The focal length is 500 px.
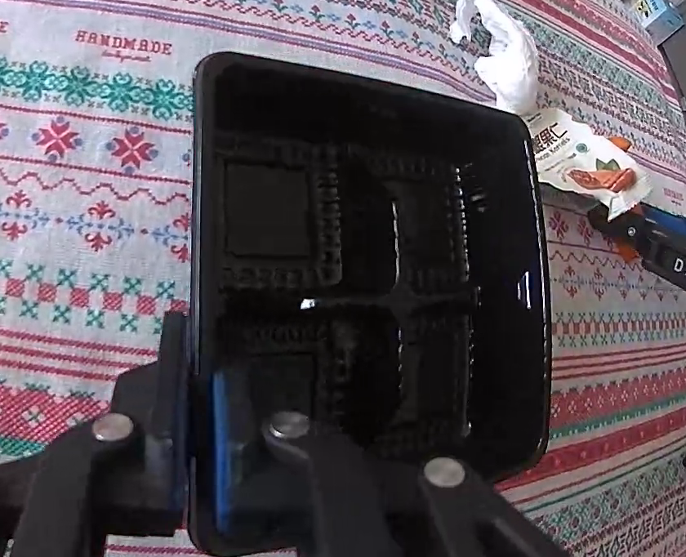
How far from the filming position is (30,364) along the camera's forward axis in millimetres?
135

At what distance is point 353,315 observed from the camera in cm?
13.9

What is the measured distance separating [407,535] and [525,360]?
0.10 metres

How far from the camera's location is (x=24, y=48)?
15.2 cm

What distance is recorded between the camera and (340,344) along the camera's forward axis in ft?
0.47

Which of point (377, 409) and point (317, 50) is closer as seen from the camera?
point (377, 409)

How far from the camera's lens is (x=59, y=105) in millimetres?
155

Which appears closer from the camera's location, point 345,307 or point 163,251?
point 345,307

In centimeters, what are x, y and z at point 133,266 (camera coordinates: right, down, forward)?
(-6.9, -0.3, 15.7)

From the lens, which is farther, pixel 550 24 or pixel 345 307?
pixel 550 24

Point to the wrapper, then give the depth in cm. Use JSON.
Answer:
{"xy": [581, 167], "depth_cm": 25.0}

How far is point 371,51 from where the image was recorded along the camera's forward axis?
22.8 centimetres

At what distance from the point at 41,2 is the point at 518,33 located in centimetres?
23.0

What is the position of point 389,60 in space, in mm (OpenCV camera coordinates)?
(27, -104, 231)

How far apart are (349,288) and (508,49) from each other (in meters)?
0.17

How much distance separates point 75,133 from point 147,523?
14.4 centimetres

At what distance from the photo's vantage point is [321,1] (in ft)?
0.73

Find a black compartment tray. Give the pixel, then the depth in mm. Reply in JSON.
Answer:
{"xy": [368, 260], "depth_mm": 143}

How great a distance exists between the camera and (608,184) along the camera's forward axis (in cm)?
23.8
